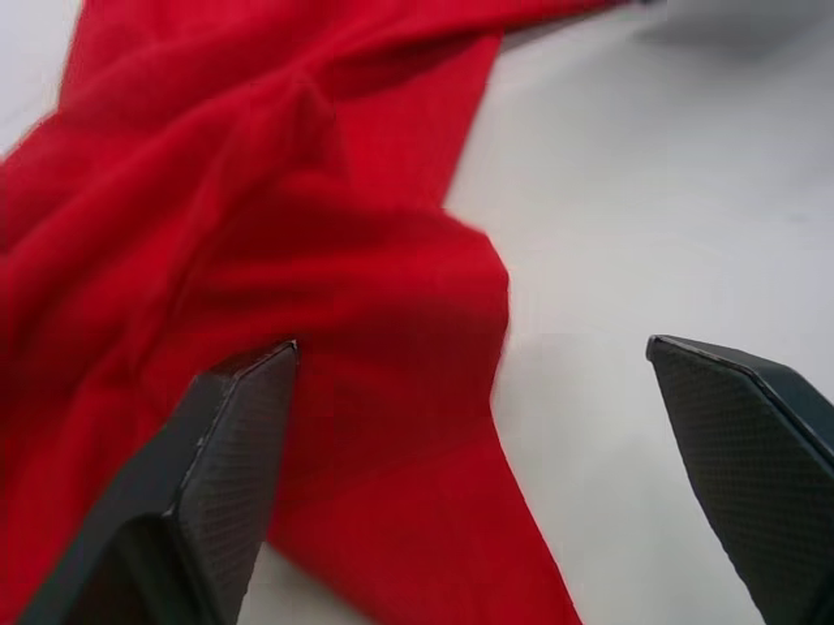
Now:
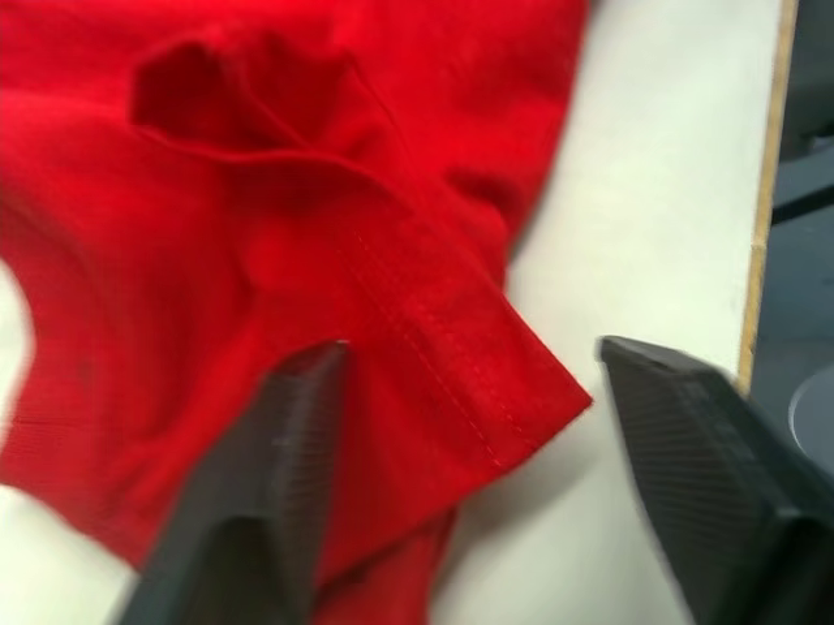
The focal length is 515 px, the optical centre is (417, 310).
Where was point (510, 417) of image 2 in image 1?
moved
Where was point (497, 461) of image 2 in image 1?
moved
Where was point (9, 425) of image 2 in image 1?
out of view
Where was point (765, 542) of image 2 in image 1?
on the gripper
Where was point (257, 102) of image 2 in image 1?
moved
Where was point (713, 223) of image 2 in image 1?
out of view
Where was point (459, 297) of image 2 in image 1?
moved
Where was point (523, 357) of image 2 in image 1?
moved
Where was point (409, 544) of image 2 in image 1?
moved
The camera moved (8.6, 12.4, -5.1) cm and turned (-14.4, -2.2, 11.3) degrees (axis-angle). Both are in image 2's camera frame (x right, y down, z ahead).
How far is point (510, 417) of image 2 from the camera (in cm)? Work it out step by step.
In image 1: it moved, so can't triangulate
Depth by eye ~ 8.7 cm
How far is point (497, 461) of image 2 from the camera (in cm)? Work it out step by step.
In image 1: it moved, so can't triangulate
Depth by eye ~ 8.7 cm
